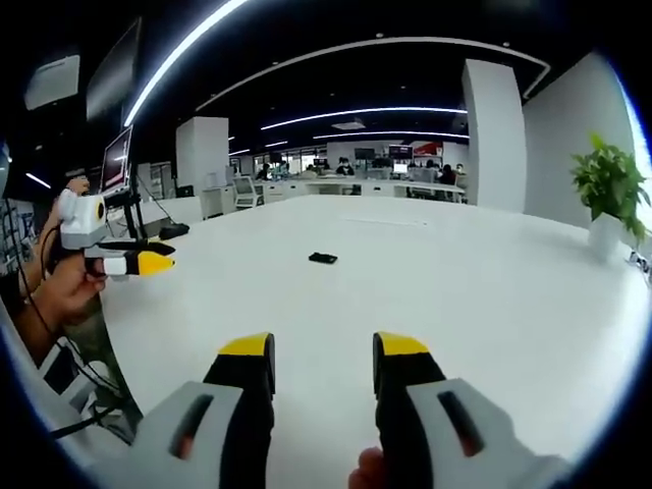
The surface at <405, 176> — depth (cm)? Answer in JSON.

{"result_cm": 450.3}

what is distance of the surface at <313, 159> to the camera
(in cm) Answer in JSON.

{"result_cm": 524.5}

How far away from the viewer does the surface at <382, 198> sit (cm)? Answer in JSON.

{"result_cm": 100.3}

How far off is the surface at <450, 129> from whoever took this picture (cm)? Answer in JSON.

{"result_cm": 427.0}

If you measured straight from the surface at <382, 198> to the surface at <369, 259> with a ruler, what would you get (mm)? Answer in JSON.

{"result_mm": 746}

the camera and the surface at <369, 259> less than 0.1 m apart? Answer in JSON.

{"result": false}

